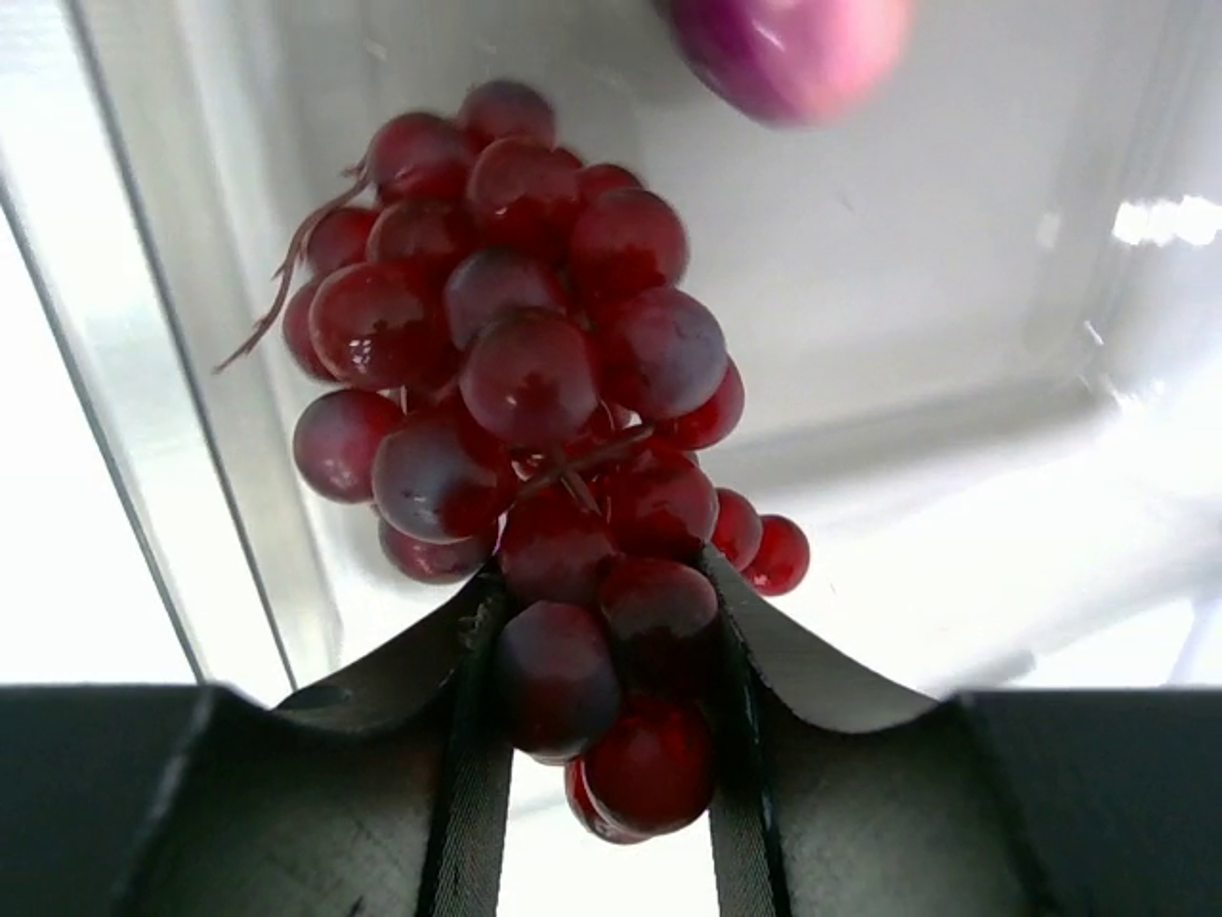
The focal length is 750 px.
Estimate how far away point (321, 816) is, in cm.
5.2
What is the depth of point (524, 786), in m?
0.333
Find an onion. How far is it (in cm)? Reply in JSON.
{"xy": [793, 46], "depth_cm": 16.3}
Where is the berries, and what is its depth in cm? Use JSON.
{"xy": [526, 365], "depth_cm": 11.0}
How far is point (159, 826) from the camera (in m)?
0.034
